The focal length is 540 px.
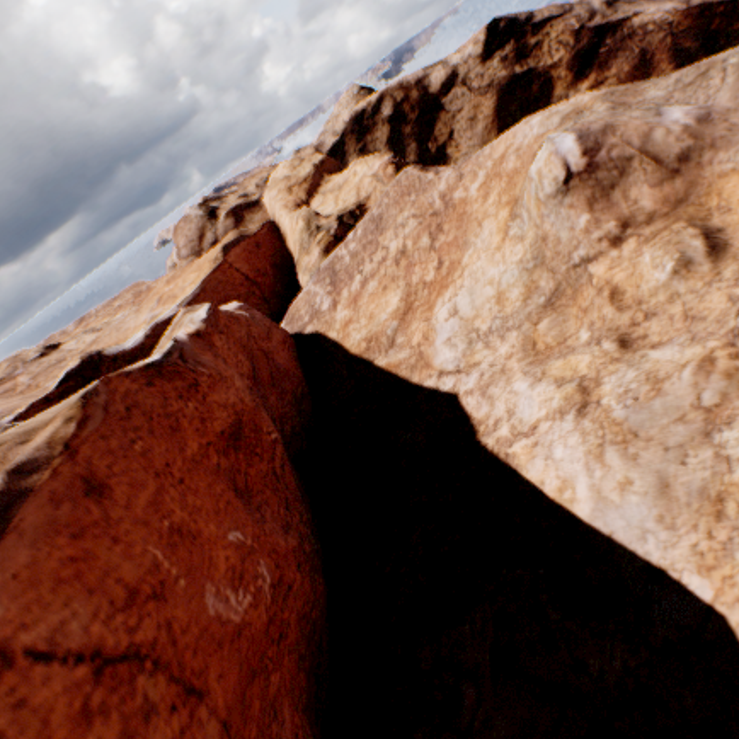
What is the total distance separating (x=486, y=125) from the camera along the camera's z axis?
1763 inches

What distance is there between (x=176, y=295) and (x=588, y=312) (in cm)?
2720

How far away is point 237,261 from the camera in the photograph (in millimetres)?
35333

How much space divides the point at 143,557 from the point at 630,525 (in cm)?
869

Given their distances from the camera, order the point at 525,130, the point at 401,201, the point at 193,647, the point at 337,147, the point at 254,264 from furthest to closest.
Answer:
the point at 337,147 > the point at 254,264 > the point at 401,201 > the point at 525,130 > the point at 193,647

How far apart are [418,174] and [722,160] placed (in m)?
11.9

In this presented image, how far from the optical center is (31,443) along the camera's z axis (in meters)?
7.63

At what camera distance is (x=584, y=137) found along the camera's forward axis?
613 inches

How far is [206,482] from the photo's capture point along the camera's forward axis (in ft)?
31.7

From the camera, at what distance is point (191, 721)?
6.43 metres

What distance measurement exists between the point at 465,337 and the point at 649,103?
859cm

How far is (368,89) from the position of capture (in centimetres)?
5258

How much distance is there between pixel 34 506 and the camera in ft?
21.3

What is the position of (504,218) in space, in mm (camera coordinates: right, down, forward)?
(4597, -4970, 18980)

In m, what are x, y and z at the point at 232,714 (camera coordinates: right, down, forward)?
(-1.93, 4.85, 7.20)

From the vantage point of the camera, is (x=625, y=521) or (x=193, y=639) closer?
(x=193, y=639)

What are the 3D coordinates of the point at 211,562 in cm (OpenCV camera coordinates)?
(-244, 302, 825)

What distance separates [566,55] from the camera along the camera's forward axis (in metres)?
42.4

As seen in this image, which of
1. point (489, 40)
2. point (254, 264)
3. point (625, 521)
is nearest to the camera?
point (625, 521)

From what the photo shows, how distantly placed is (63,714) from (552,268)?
15.2m

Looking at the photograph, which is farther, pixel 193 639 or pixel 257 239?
pixel 257 239

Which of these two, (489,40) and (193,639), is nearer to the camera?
(193,639)

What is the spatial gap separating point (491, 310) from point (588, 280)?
332 cm
